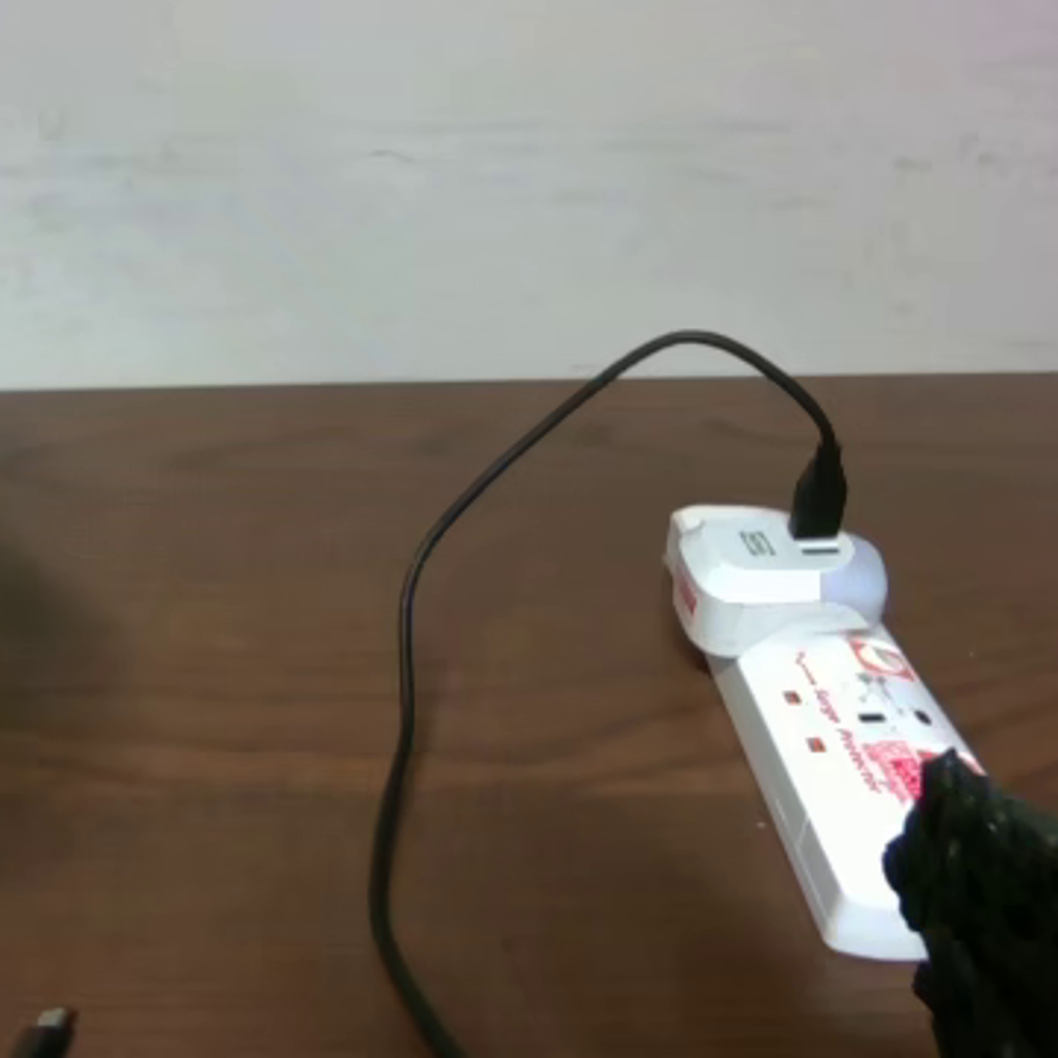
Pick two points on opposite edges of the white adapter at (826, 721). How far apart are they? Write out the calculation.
Actual size ≈ 6.4 cm
Opposite edges: (748, 757), (922, 679)
Apparent size = √((922 − 748)² + (757 − 679)²) = 191 px
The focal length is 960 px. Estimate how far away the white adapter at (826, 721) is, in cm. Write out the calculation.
Distance = focal length × actual size ÷ apparent size = 960 × 6.4 ÷ 191 = 32.2 cm
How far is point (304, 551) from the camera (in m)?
0.452
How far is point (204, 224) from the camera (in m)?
0.562
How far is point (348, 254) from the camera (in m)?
0.570
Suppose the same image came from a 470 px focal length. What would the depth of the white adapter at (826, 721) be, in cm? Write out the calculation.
Distance = focal length × actual size ÷ apparent size = 470 × 6.4 ÷ 191 = 15.7 cm
